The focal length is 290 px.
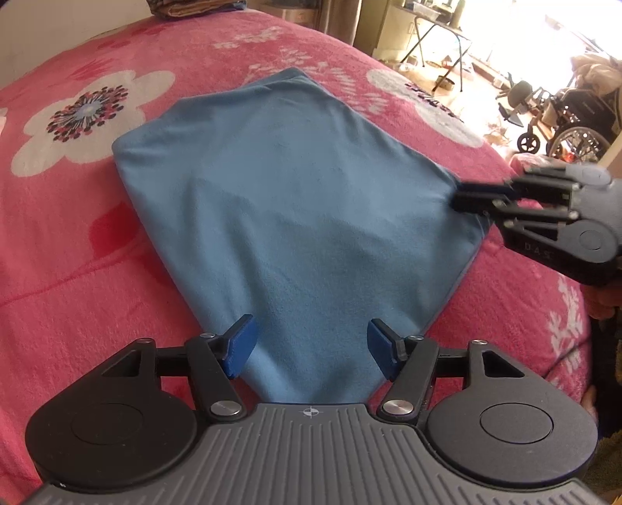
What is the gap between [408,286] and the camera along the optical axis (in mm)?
179

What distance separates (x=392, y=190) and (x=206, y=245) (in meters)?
0.142

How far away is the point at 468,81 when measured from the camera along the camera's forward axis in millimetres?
1852

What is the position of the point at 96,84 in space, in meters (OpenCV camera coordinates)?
(-0.331, -0.264, 0.296)

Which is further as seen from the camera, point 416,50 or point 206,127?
point 416,50

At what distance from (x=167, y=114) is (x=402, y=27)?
6.660 ft

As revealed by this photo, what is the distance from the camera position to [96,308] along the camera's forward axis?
5.86 inches

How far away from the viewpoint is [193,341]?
93 mm

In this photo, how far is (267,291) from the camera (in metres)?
0.166

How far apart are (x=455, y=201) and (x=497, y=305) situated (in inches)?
3.52

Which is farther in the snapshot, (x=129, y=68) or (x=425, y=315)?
(x=129, y=68)

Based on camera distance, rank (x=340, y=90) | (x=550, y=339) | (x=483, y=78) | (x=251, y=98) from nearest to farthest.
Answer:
(x=550, y=339) < (x=251, y=98) < (x=340, y=90) < (x=483, y=78)

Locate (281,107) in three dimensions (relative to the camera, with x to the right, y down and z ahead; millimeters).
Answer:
(-30, -145, 257)

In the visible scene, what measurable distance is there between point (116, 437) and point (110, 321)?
0.438ft

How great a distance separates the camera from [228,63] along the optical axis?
33.0cm

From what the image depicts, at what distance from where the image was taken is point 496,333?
0.185 m

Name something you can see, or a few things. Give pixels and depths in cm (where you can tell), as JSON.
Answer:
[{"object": "folding table", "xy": [446, 28], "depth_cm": 118.7}, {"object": "wheelchair", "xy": [575, 128]}, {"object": "pink flowered blanket", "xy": [70, 241], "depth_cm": 16.8}, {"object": "blue cloth", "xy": [295, 202], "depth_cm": 19.8}]

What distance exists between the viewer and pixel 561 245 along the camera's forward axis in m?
0.114
